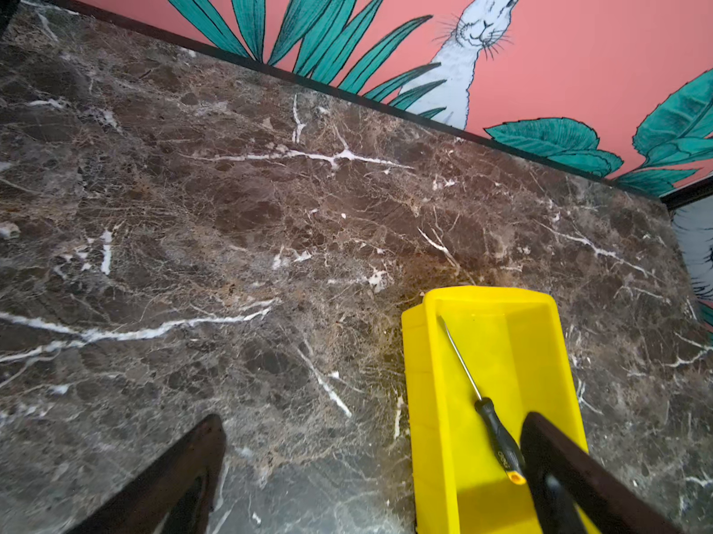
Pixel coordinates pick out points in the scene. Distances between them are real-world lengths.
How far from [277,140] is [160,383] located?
0.883 ft

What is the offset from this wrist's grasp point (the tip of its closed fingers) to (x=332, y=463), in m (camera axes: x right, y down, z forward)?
(-0.027, 0.128, 0.200)

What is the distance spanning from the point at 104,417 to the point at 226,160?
0.248m

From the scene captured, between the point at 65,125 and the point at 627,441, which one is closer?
the point at 65,125

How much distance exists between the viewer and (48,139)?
0.294 meters

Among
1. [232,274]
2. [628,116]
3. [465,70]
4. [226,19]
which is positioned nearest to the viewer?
[232,274]

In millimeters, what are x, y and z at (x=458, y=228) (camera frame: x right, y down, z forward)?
(147, -52, 425)

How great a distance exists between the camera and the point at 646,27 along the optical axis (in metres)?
0.351

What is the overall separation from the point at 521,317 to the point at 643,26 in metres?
0.376

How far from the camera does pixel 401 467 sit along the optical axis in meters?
0.314

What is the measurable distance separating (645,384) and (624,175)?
1.321 feet

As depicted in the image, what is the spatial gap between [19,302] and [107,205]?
3.80 inches

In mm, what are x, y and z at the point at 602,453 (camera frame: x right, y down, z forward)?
(336, 237, 398)

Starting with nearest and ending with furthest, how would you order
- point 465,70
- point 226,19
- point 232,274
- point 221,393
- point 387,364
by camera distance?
1. point 221,393
2. point 232,274
3. point 387,364
4. point 226,19
5. point 465,70

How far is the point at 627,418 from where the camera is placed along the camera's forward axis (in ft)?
1.410

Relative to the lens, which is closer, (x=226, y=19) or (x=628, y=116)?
(x=226, y=19)

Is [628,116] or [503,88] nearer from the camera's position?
[503,88]

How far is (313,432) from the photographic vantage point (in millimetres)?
298

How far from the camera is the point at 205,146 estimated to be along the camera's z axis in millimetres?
340

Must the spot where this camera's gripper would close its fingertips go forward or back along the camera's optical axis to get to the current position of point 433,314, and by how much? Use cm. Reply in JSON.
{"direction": "forward", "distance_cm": 19.3}

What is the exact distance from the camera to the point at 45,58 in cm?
31.1

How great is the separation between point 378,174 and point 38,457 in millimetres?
399

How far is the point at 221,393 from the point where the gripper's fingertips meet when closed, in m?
0.234

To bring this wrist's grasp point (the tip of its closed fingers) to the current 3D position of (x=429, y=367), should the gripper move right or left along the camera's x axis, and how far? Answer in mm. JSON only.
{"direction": "right", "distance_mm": 66}

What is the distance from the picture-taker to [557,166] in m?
0.546

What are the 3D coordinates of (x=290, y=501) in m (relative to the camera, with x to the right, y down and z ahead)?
(-0.058, 0.195, 0.277)

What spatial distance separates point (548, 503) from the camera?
8.0 centimetres
